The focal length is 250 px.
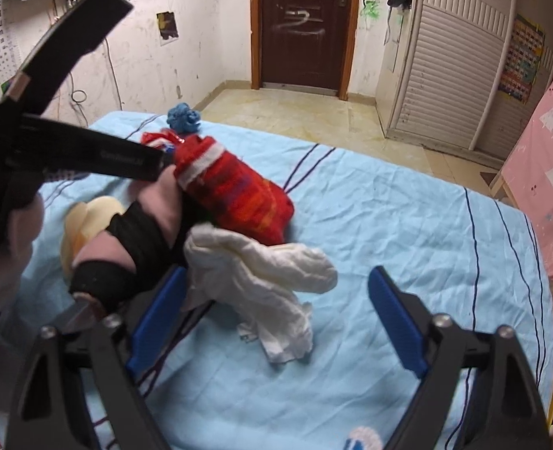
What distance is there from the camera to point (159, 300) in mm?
86

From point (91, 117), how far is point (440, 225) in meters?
1.278

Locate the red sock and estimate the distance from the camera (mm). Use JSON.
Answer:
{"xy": [232, 196], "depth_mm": 116}

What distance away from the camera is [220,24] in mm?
1700

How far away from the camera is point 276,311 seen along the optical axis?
11.6 cm

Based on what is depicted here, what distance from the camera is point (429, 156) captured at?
155.9 centimetres

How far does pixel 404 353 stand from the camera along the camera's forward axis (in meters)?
0.072

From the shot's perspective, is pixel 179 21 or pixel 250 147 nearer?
pixel 250 147

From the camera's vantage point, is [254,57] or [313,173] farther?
[254,57]

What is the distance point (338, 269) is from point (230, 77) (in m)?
2.502

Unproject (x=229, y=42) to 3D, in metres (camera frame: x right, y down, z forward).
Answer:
(-0.433, -1.647, 1.838)

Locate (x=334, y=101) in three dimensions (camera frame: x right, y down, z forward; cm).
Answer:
(52.4, -109.8, 203.8)

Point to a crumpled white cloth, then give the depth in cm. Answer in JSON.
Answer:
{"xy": [264, 270], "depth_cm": 11.5}

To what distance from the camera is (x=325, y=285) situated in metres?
0.118

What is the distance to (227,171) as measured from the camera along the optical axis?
0.382 ft

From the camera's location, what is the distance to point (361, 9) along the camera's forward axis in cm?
139.8

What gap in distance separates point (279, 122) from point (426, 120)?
109.5 centimetres

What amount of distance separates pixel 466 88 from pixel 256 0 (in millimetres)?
1800

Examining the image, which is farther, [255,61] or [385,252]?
[255,61]
